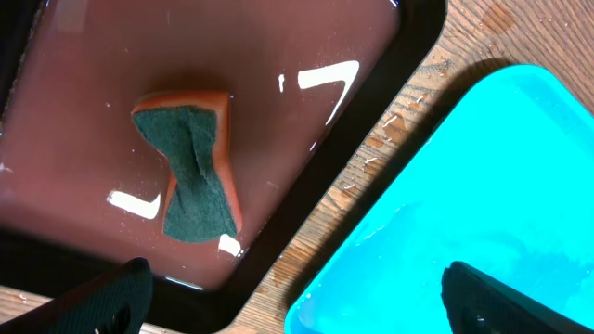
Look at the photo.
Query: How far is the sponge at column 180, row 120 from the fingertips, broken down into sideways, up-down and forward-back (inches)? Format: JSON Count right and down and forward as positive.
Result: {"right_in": -2.4, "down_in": -1.0, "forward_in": 3.3}
